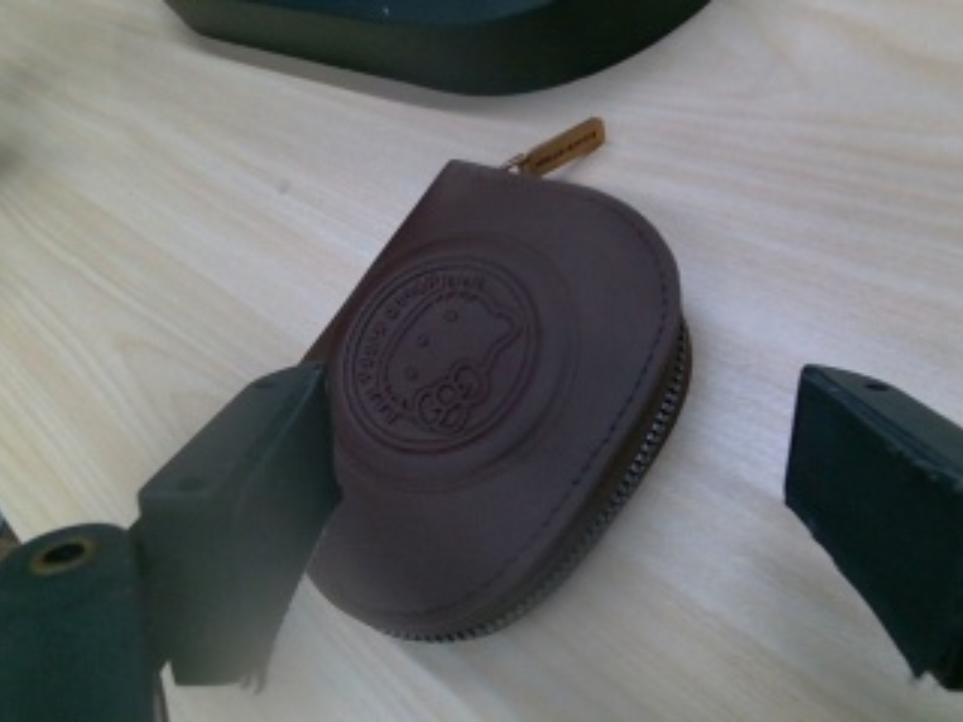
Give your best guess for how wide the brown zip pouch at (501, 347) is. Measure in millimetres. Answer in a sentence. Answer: Measured across, the brown zip pouch at (501, 347) comes to 109 millimetres.
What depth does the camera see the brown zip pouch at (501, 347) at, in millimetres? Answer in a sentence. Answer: Measured from the camera, the brown zip pouch at (501, 347) is 146 millimetres away.
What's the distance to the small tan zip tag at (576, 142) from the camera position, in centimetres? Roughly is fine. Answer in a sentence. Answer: The small tan zip tag at (576, 142) has a depth from the camera of 18 centimetres.
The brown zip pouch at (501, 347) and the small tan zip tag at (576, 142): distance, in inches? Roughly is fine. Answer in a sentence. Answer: The 3D distance between the brown zip pouch at (501, 347) and the small tan zip tag at (576, 142) comes to 3 inches.
